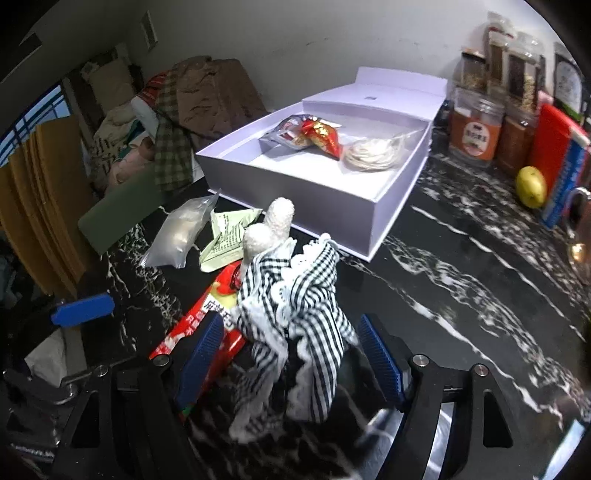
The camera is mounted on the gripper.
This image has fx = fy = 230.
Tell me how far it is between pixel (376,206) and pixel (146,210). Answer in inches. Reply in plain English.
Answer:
Best guess: 40.3 inches.
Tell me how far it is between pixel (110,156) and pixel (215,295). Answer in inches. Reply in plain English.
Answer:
Best guess: 79.7 inches.
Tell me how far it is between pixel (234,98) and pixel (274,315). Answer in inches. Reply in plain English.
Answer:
Best guess: 34.1 inches.
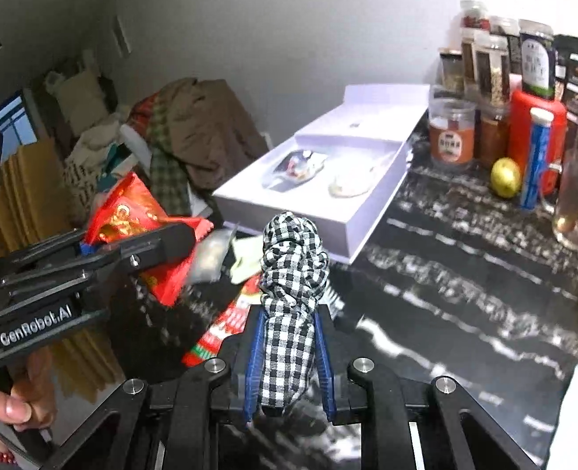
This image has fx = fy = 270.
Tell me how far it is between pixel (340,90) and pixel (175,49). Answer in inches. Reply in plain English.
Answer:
Best guess: 38.8 inches.
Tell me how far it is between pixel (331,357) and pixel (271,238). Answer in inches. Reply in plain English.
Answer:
Best guess: 2.6 inches.
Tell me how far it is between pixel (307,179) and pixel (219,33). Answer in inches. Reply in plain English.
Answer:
Best guess: 33.7 inches.
